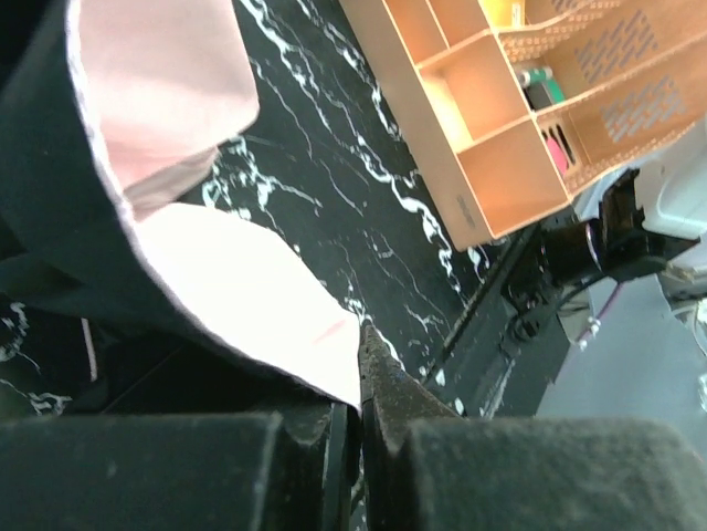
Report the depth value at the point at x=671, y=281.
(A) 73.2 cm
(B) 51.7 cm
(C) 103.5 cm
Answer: (A)
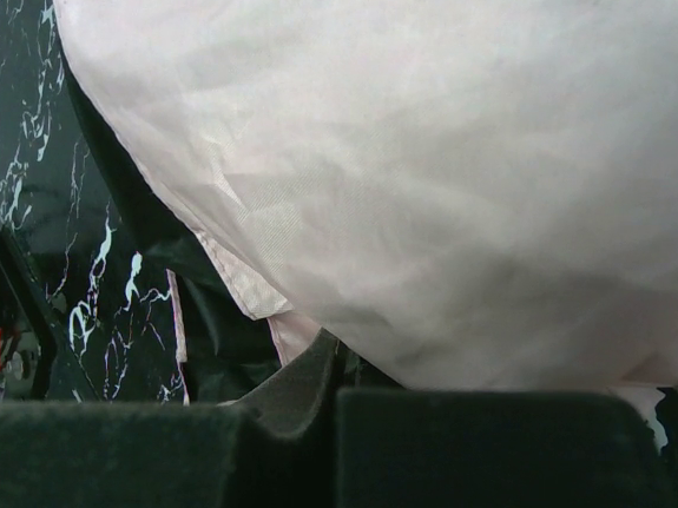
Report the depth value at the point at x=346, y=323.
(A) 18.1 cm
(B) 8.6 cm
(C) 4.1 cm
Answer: (B)
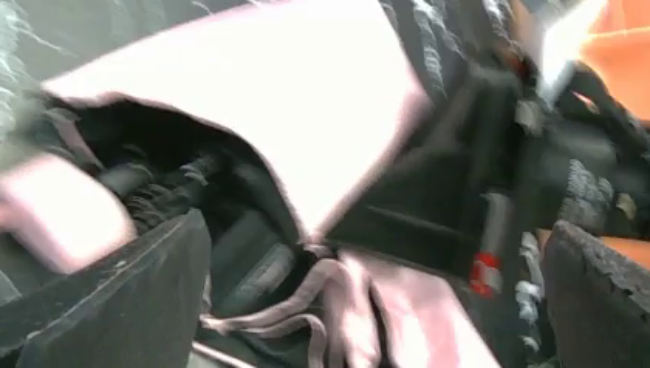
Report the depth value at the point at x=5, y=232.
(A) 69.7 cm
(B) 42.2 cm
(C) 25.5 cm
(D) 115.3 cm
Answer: (C)
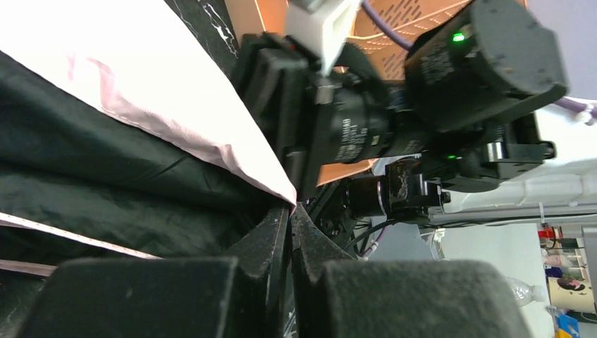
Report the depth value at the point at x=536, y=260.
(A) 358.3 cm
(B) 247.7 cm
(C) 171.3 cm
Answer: (B)
